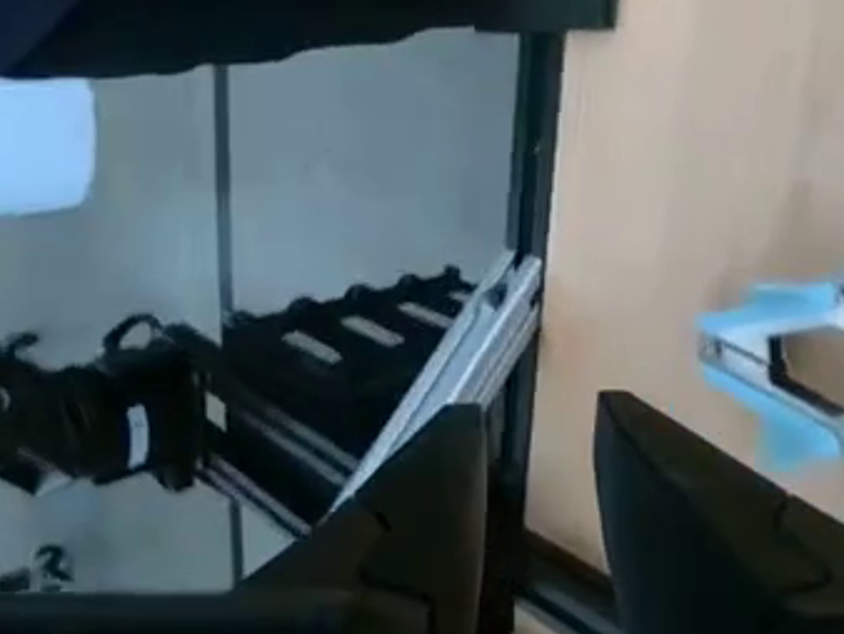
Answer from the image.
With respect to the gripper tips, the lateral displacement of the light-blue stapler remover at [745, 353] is 7.0 centimetres right.
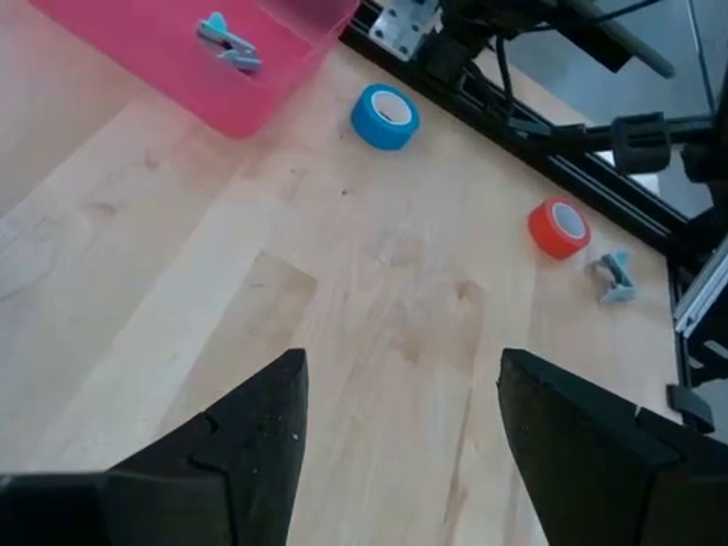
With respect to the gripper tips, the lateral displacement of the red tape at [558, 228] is 19.0 centimetres right.
